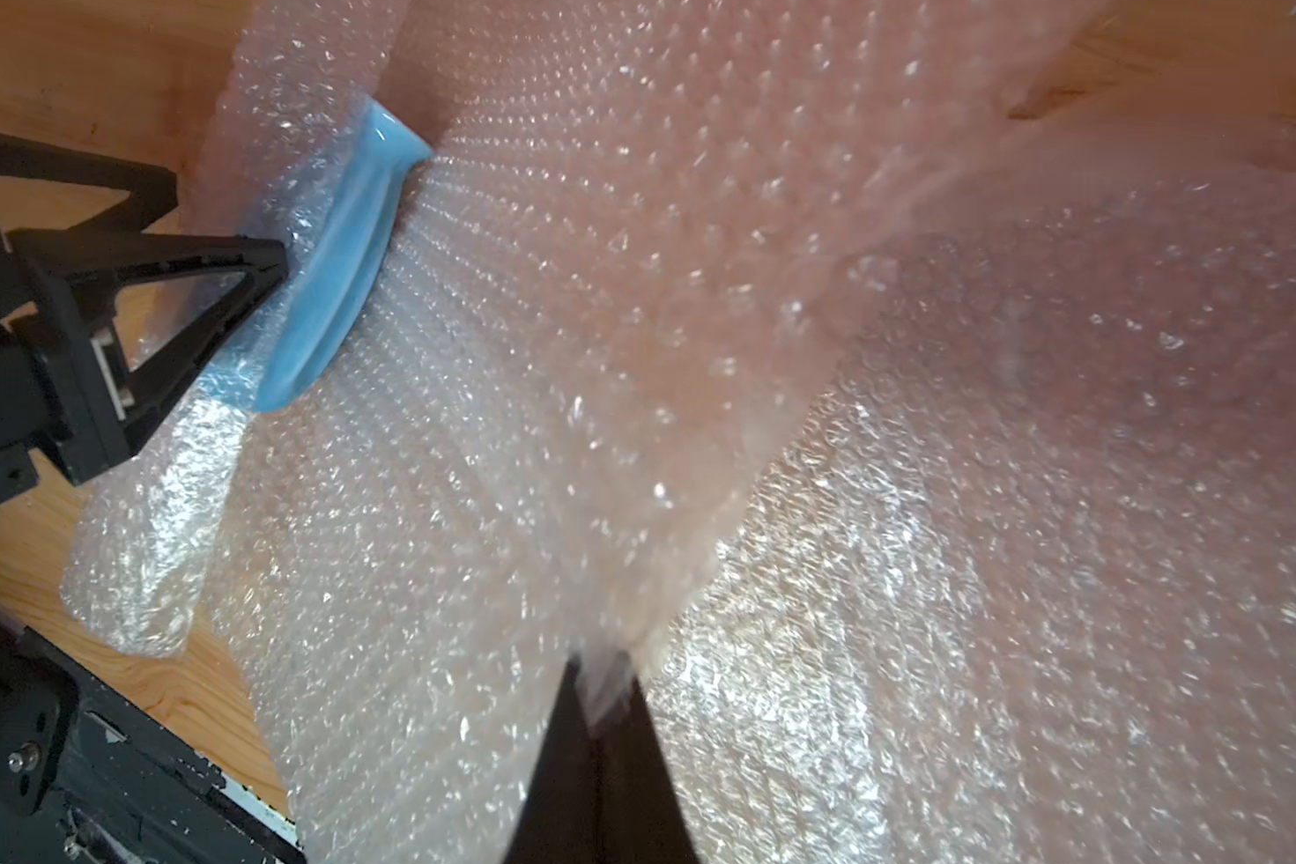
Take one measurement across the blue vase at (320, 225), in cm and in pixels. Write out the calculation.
Actual span ≈ 12.6 cm
Endpoints: (241, 408), (374, 102)
Span in pixels = √((374 - 241)² + (408 - 102)²) = 334 px
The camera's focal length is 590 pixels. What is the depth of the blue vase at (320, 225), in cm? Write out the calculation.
Depth = focal length · actual span / span in pixels = 590 · 12.6 / 334 = 22.3 cm
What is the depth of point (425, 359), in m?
0.239
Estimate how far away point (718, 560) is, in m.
0.225
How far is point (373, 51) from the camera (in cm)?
23.6
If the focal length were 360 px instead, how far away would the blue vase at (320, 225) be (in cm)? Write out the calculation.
Depth = focal length · actual span / span in pixels = 360 · 12.6 / 334 = 13.6 cm
